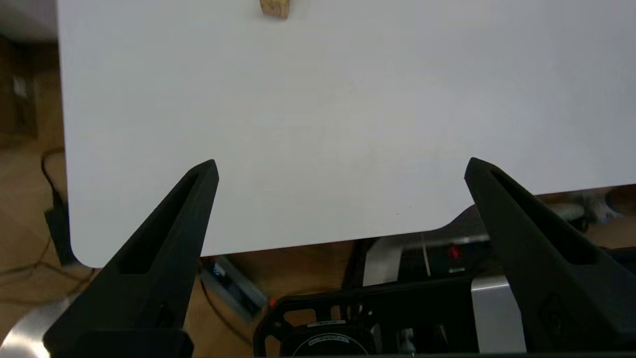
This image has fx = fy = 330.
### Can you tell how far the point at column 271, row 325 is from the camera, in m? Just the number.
0.349

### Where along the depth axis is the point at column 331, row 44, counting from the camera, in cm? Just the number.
37.1

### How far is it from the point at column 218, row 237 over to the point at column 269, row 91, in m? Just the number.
0.169

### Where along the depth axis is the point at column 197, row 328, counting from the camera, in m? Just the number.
1.078

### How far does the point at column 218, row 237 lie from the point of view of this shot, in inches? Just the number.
13.9

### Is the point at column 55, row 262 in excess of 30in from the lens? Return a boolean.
True

